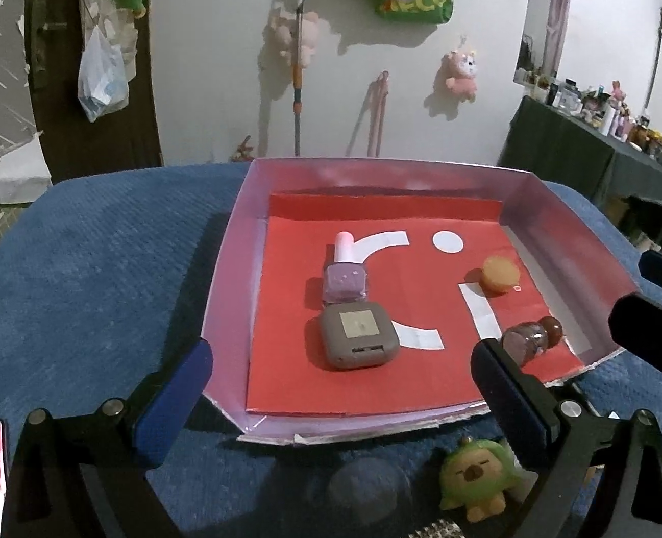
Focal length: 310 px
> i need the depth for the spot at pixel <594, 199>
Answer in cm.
The camera is 90.0 cm from the spot at pixel <594, 199>.
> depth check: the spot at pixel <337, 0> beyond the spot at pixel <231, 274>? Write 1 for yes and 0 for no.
1
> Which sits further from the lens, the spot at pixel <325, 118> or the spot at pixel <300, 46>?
the spot at pixel <325, 118>
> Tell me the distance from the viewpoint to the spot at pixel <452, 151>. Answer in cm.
The depth is 147.2 cm.
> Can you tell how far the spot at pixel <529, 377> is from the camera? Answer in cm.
Maybe 7.8 cm.
